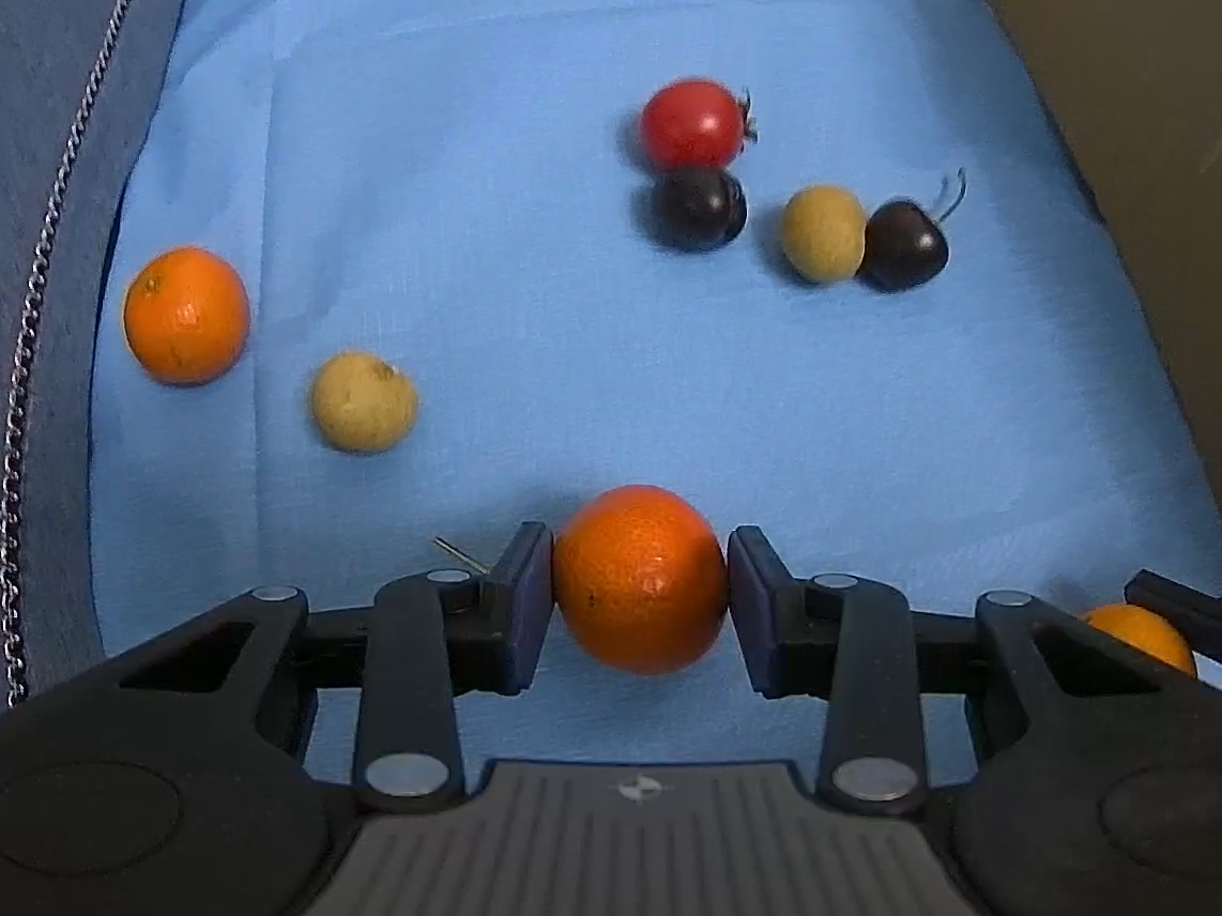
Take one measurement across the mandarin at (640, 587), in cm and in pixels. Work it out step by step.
Actual size ~ 3.6 cm
Opposite edges: (640, 486), (640, 675)
Size in pixels = 675 - 486 = 189 px
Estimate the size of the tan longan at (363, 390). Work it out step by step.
Actual size ~ 2.6 cm
Opposite edges: (363, 351), (363, 454)
Size in pixels = 454 - 351 = 103 px
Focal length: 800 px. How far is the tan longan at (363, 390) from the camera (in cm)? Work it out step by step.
Distance = focal length * actual size / size in pixels = 800 * 2.6 / 103 = 20.2 cm
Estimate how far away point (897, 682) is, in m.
0.075
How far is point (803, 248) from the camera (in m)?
0.228
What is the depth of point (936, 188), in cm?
25.9
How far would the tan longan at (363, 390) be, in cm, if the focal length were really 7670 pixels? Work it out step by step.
Distance = focal length * actual size / size in pixels = 7670 * 2.6 / 103 = 193.6 cm
